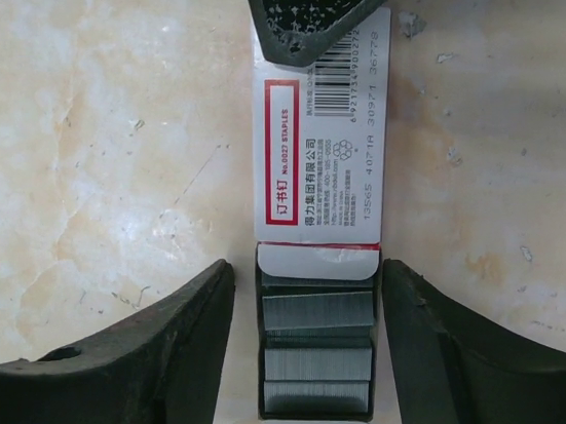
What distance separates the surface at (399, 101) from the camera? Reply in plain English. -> 136 mm, roughly.
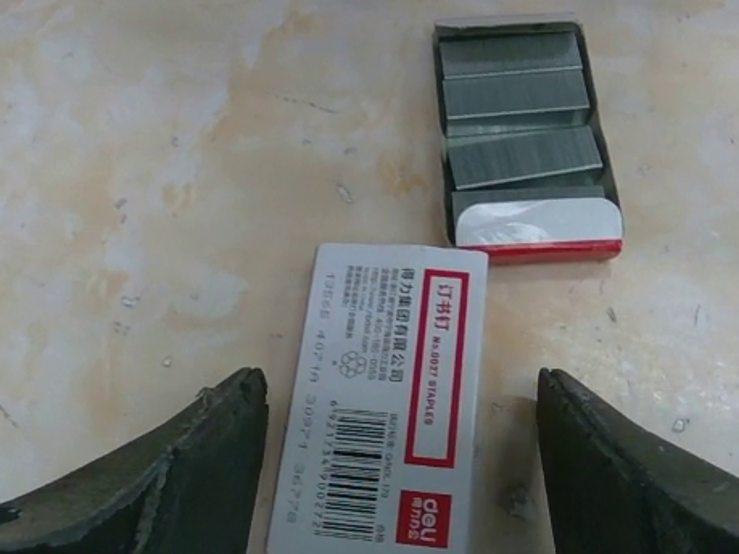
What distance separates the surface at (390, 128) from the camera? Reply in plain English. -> 185 mm, roughly.
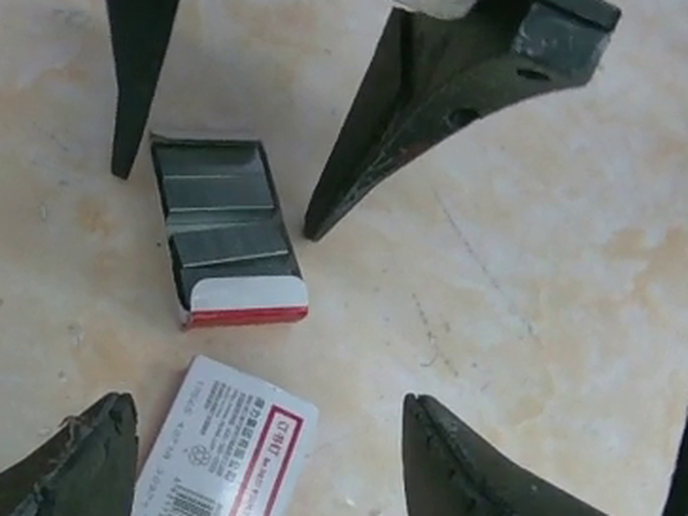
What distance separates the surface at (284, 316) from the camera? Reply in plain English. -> 251 mm, roughly.
